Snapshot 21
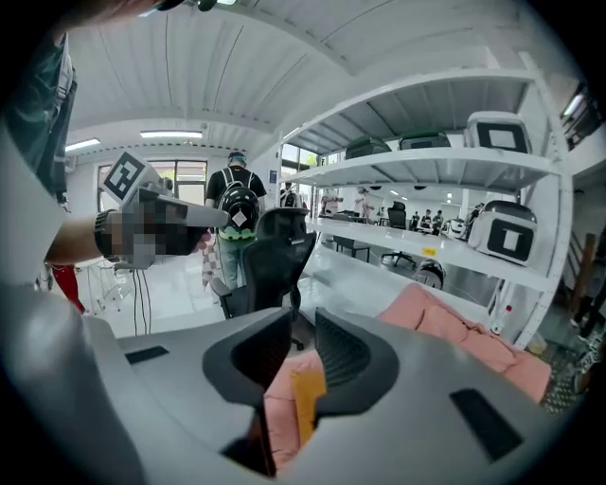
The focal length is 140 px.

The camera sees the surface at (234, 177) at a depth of 1.08m.
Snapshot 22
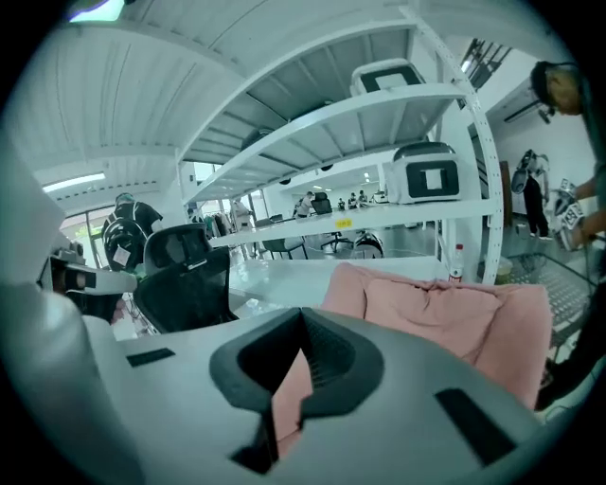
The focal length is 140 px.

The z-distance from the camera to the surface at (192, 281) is 0.51m.
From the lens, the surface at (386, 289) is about 0.37m away.
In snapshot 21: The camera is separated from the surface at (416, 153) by 0.47m.
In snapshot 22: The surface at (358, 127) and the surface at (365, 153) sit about 0.39m from each other.
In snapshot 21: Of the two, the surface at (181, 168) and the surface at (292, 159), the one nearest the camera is the surface at (181, 168).
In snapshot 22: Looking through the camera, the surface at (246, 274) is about 1.23m away.
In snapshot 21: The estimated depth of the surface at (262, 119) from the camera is 2.29m.
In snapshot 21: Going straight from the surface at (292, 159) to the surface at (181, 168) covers 3.72m.
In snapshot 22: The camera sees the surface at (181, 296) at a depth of 0.45m.
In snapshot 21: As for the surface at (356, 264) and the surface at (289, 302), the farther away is the surface at (356, 264).
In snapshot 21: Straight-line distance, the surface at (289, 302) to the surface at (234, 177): 1.07m.
